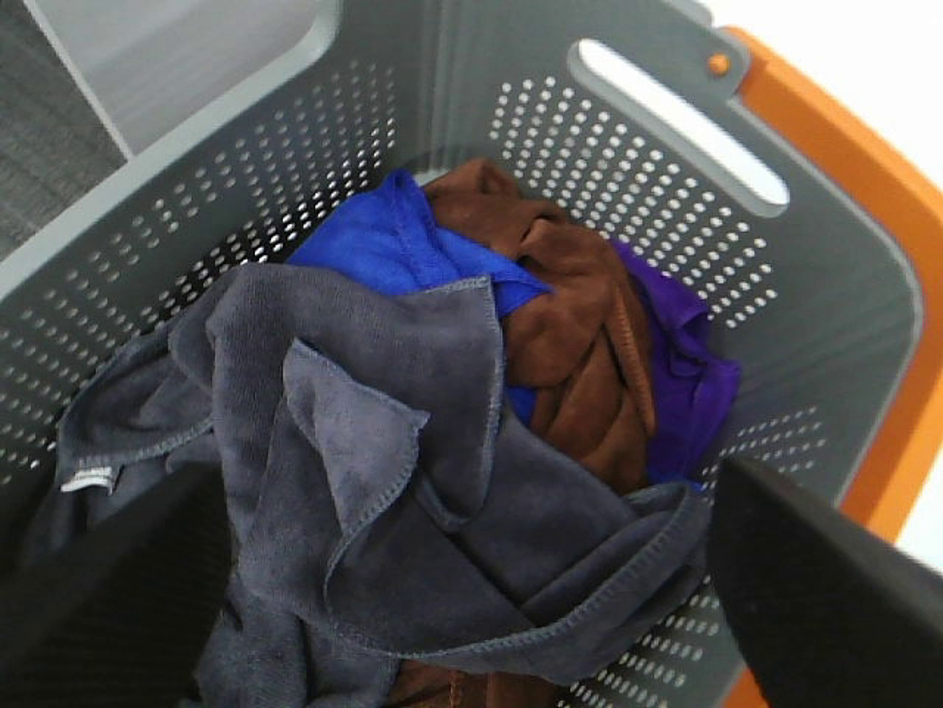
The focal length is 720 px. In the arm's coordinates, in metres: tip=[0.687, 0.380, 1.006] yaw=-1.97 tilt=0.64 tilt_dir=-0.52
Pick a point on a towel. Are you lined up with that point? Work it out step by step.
Towel: at (400, 487)
Spot straight below the gripper: (416, 521)
Gap right in the picture ≈ -0.009 m
Gap up in the picture ≈ 0.010 m
Picture right, in the arm's axes = (cos(yaw), sin(yaw)) = (cos(-1.97), sin(-1.97)) = (-0.389, -0.921)
Picture up, in the arm's axes = (-sin(yaw), cos(yaw)) = (0.921, -0.389)
Move = gap right × picture right + gap up × picture up = -0.009 × (-0.389, -0.921) + 0.010 × (0.921, -0.389) = (0.013, 0.004) m
Goal = tip + move = (0.687, 0.380) + (0.013, 0.004) = (0.700, 0.384) m
Length of the move = √(0.013² + 0.004²) = 0.014 m
Lined up (within 0.02 m)? 0.014 < 0.02, so yes
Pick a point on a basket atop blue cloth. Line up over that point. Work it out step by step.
Basket atop blue cloth: at (383, 244)
Spot straight below the gripper: (416, 521)
Gap right in the picture ≈ -0.019 m
Gap up in the picture ≈ 0.131 m
Picture right, in the arm's axes = (cos(yaw), sin(yaw)) = (cos(-1.97), sin(-1.97)) = (-0.389, -0.921)
Picture up, in the arm's axes = (-sin(yaw), cos(yaw)) = (0.921, -0.389)
Move = gap right × picture right + gap up × picture up = -0.019 × (-0.389, -0.921) + 0.131 × (0.921, -0.389) = (0.128, -0.033) m
Goal = tip + move = (0.687, 0.380) + (0.128, -0.033) = (0.815, 0.347) m
Length of the move = √(0.128² + (-0.033)²) = 0.132 m
Lined up before moving (within 0.02 m)? 0.132 ≥ 0.02, so no
